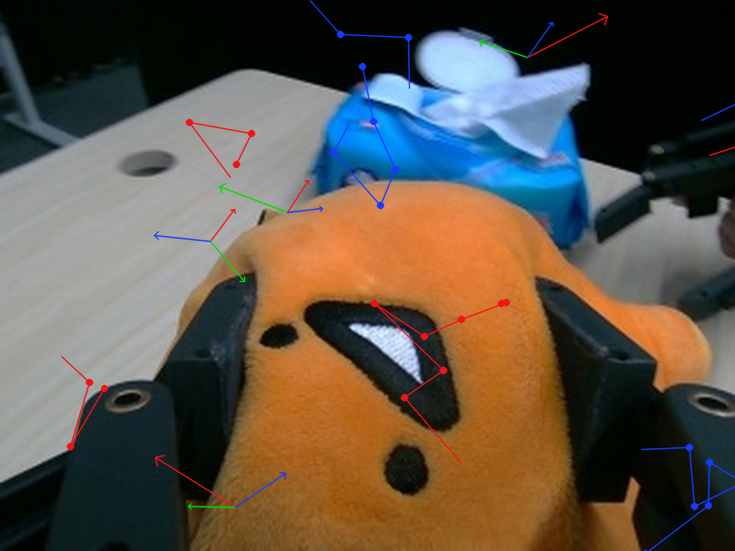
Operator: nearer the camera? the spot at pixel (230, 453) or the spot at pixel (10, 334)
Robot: spot at pixel (230, 453)
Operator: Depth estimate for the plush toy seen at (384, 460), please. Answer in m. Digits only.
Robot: 0.070
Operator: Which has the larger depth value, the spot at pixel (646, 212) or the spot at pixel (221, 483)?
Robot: spot at pixel (646, 212)
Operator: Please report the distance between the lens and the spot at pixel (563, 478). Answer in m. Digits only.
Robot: 0.075
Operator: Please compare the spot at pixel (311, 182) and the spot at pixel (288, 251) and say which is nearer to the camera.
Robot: spot at pixel (288, 251)
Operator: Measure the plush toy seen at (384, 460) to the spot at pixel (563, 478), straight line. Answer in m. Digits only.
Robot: 0.027
